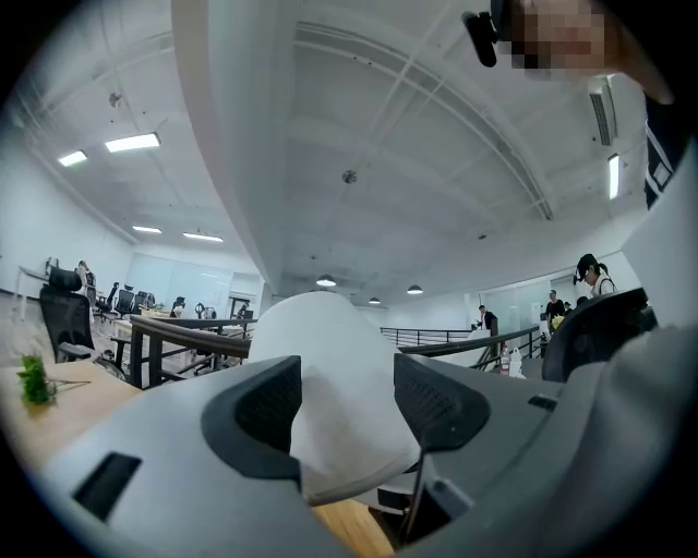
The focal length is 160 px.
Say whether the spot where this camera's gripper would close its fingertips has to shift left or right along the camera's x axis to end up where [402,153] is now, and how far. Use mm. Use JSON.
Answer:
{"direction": "right", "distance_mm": 830}

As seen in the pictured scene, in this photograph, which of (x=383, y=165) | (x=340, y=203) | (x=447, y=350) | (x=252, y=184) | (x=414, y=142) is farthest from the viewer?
(x=340, y=203)

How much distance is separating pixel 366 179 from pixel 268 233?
77.50 inches

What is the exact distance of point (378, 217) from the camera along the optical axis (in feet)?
11.207

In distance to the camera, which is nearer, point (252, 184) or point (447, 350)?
point (447, 350)

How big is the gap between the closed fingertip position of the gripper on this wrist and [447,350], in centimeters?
122.7

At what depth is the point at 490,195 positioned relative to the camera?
8.013ft

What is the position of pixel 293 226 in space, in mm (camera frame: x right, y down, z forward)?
(-1277, -1246, 3721)

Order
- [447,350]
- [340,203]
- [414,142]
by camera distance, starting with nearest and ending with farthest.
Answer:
[447,350], [414,142], [340,203]

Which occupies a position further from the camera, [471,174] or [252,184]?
[471,174]

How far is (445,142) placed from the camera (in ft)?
5.807

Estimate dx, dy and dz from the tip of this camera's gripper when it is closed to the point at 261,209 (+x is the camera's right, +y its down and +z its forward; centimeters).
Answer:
(-119.3, -99.7, 190.7)

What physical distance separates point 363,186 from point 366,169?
358 mm

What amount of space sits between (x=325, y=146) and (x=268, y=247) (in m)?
2.065

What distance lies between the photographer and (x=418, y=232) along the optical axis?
3805mm

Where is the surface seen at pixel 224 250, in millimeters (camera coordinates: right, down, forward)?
(-3782, -867, 4328)

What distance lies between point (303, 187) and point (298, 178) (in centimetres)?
22.3

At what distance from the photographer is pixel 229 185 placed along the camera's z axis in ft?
3.689

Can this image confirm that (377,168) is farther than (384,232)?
No

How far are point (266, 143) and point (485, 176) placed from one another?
3402 millimetres

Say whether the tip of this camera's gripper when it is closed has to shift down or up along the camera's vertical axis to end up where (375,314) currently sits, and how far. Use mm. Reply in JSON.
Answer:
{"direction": "down", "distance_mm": 1525}

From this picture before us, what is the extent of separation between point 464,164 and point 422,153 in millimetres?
751

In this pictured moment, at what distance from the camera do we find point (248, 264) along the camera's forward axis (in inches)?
183.34

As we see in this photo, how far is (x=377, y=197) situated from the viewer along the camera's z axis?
115.58 inches

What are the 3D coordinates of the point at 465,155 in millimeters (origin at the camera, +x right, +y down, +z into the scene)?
(1824, -1916, 1875)

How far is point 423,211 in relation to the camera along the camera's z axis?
124.58 inches

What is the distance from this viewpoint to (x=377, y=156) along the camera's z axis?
2164 mm
